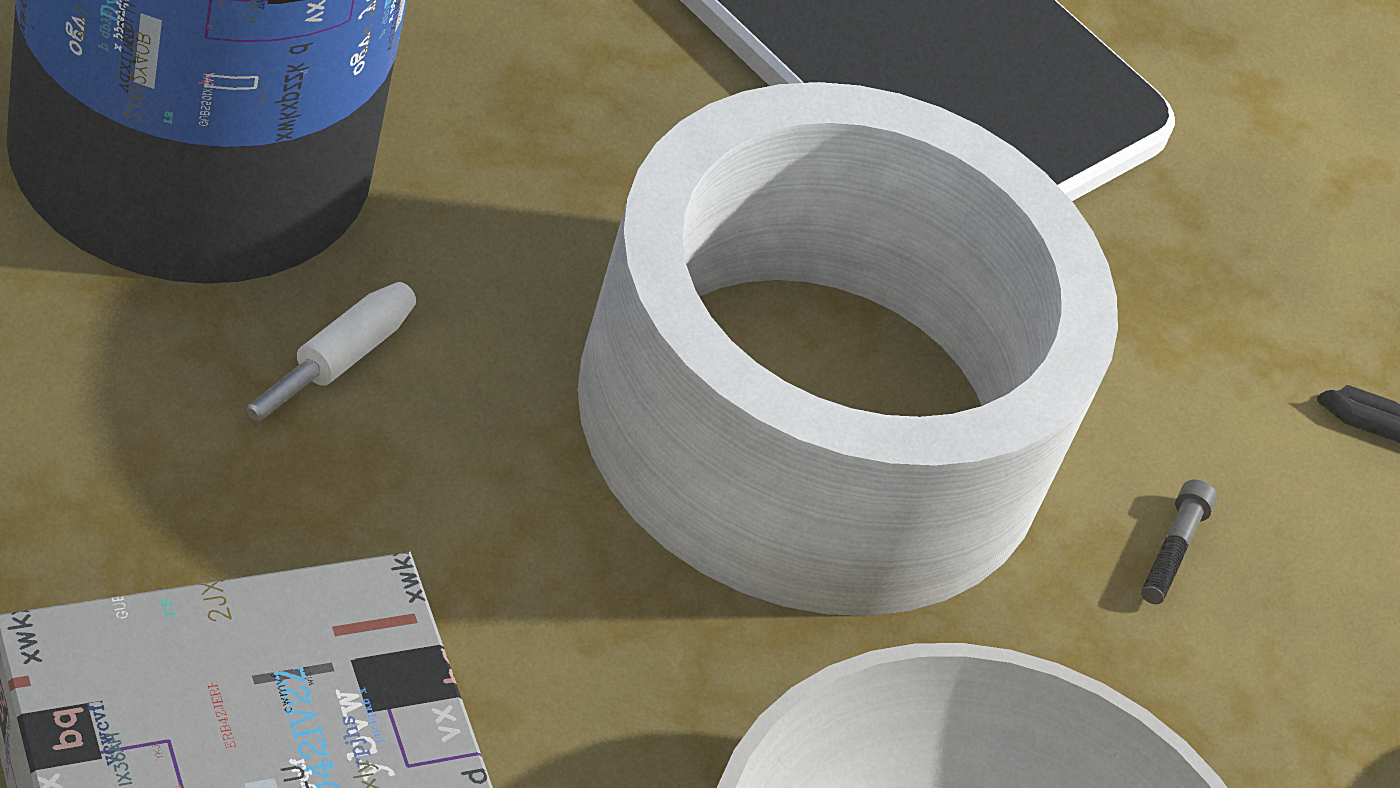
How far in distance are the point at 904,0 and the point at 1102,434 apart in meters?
0.123

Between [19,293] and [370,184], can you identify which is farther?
[370,184]

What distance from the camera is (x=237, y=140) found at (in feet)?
1.915

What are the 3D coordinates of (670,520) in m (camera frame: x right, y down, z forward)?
(-0.006, 0.025, 0.591)

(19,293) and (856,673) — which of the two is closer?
(856,673)

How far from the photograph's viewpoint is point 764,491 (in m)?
0.571

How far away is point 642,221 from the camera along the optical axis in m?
0.584

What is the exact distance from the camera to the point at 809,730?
55.3cm

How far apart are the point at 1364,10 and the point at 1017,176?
176 mm

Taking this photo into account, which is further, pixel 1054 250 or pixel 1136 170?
pixel 1136 170

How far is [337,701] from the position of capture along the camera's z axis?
52.5 centimetres

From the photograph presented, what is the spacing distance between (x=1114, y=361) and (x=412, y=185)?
0.155 meters

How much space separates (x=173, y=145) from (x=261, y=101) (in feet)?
0.067

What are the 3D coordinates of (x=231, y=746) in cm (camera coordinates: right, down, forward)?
(-7.9, 6.0, 51.5)

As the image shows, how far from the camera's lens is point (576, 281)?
63.6 cm

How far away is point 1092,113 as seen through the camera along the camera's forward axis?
0.693 meters

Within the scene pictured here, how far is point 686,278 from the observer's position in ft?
1.894
